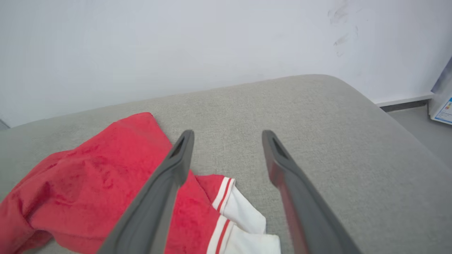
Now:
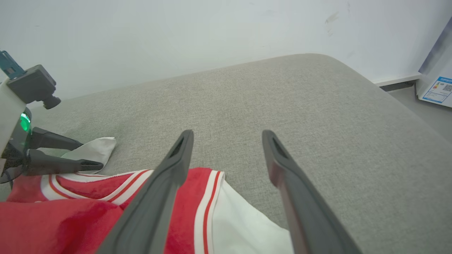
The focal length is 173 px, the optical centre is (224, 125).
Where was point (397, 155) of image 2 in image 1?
[389, 173]
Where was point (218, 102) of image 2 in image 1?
[231, 118]
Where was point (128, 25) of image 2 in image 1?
[154, 45]
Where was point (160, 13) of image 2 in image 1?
[183, 36]
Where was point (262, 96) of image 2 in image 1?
[270, 114]
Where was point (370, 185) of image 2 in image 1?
[360, 198]
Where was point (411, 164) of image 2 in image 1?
[401, 182]
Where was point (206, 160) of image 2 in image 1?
[218, 168]
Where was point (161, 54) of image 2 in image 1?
[181, 71]
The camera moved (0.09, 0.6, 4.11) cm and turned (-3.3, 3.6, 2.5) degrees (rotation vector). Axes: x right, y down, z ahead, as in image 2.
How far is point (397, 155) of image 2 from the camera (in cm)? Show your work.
Same point in image 1: (389, 173)
Lens distortion: too large to triangulate
Depth ≈ 20.2 cm
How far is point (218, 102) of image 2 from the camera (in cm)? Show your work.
Same point in image 1: (231, 118)
Lens distortion: small
With the camera's turn undone = (231, 118) rotated by (3.3, -3.6, -2.5) degrees = (220, 108)
Shift in y = 108 - 102 = 6 px, too small to triangulate
Depth ≈ 30.5 cm
